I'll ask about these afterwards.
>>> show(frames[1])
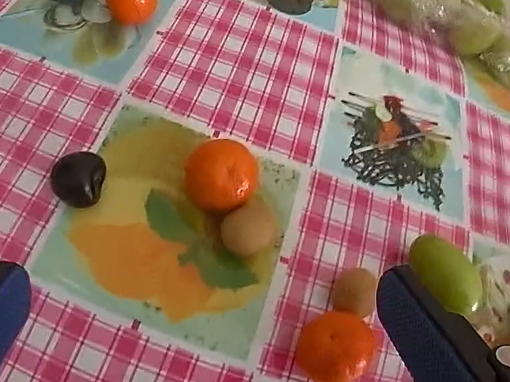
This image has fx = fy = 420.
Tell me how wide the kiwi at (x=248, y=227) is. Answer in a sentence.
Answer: That'd be about 30 mm.
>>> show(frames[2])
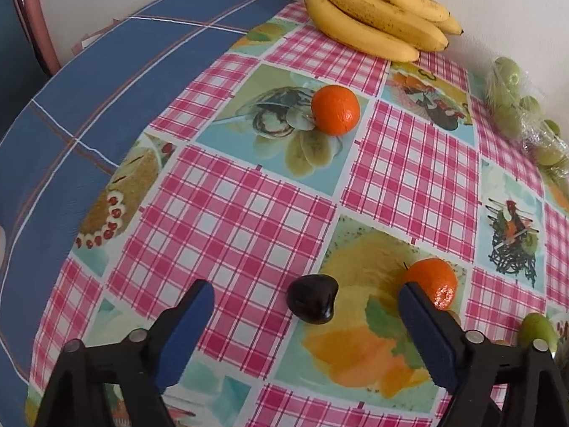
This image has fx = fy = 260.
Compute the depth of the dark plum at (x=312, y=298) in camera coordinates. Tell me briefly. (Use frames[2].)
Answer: 131 mm.
